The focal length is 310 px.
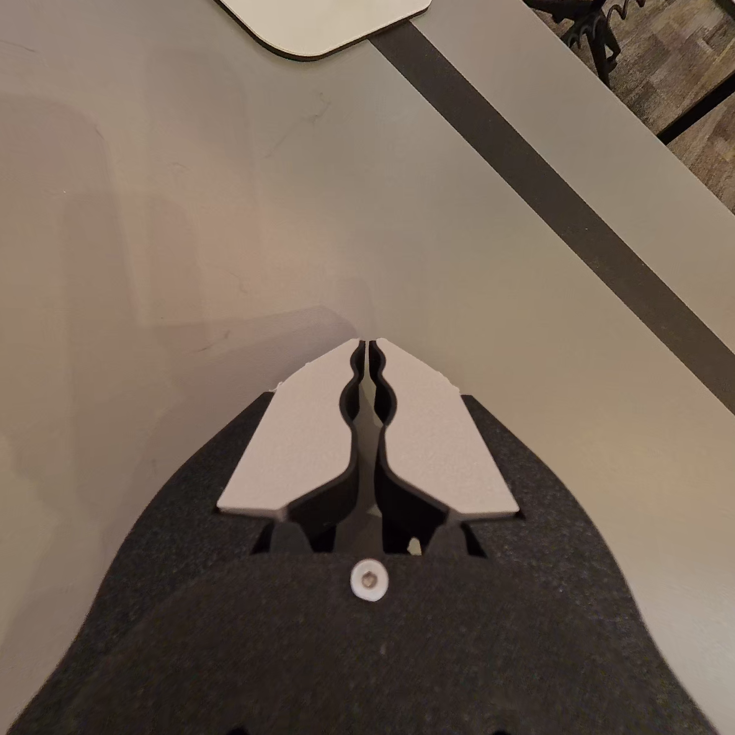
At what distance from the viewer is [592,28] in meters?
1.446

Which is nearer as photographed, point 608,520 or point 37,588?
point 37,588

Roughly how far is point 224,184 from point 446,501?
0.178m

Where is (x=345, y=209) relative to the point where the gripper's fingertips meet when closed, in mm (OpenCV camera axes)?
(-13, -79, 31)

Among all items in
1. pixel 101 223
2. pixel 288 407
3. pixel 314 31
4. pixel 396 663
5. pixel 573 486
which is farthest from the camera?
pixel 314 31

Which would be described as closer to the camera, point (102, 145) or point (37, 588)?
point (37, 588)

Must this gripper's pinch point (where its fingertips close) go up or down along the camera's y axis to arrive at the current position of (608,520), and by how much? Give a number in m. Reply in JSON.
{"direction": "down", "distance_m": 0.093}

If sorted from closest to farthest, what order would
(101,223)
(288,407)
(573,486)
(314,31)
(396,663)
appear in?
(396,663) → (288,407) → (101,223) → (573,486) → (314,31)

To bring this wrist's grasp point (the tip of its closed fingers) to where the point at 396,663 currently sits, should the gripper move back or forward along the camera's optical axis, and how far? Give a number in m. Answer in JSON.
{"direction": "back", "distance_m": 0.102}

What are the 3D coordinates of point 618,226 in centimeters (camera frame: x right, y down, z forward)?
(19.0, -10.7, 23.4)

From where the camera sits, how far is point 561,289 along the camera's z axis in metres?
0.203

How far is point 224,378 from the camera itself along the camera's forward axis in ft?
0.444

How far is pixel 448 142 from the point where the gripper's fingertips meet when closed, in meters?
0.166

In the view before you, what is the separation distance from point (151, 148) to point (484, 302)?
19.2 cm

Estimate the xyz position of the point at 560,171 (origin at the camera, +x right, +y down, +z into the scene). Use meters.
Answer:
(0.146, -0.148, 0.233)

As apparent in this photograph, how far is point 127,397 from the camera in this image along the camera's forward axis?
0.124 meters

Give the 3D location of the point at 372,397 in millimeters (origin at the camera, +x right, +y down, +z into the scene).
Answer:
(2, 15, 151)

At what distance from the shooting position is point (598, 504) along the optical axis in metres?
0.169

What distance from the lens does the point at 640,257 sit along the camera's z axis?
232mm

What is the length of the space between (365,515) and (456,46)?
13.20 inches

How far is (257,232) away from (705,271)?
342mm

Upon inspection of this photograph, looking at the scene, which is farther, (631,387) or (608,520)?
(631,387)

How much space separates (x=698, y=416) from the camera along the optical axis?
0.206m

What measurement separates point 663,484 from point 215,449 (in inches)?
9.63

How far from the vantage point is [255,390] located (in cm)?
13.7

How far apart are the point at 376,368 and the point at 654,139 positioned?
1.200 feet

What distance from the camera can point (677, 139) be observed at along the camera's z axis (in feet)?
5.768
